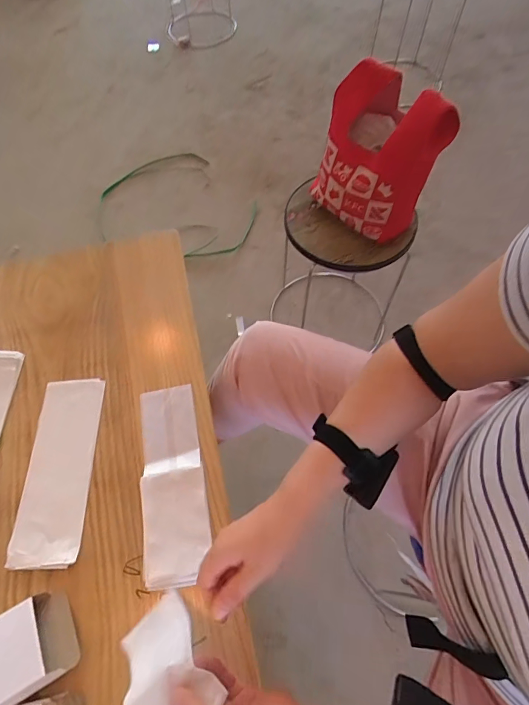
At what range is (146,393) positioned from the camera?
0.614m

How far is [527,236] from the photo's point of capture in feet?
0.900

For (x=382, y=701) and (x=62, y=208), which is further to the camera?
(x=62, y=208)

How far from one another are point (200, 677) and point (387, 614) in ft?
2.149

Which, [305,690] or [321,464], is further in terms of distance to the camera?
[305,690]

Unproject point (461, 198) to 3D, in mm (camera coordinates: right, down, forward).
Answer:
(741, -582, 1514)

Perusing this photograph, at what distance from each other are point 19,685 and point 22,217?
1.836m

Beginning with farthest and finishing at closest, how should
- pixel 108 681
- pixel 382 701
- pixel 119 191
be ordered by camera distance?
pixel 119 191
pixel 382 701
pixel 108 681

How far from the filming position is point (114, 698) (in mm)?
447

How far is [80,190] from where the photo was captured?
1.774 m

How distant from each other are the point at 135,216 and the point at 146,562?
1.187 m

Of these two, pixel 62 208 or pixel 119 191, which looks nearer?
pixel 119 191

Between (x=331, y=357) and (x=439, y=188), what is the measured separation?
1221mm

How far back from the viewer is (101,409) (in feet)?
1.971

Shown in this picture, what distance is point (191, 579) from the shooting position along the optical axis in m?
0.489

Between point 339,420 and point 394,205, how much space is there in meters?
0.496

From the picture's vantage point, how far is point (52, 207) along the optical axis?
1.791 m

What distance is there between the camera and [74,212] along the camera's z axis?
1.820 metres

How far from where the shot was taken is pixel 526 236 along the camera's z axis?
27.8 centimetres

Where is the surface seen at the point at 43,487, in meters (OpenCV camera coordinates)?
(-0.299, 0.182, 0.544)

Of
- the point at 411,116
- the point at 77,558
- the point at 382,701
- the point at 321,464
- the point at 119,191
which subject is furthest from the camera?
the point at 119,191

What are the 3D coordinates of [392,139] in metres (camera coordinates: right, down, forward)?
(0.205, -0.342, 0.645)

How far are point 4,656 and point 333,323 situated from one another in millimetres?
1023
